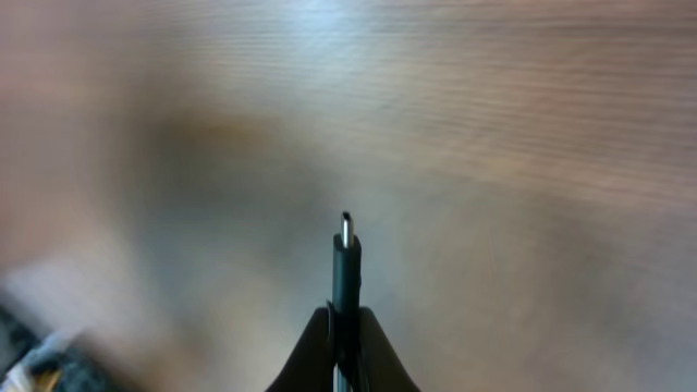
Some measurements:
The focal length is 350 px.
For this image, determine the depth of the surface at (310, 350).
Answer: ~6.8 cm
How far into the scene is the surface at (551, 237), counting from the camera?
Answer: ~12.6 cm
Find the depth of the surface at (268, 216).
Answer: ~20.2 cm
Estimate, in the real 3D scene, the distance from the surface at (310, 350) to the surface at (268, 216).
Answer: ~14.0 cm
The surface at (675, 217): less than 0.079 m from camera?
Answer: no
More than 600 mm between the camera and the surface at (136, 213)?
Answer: no
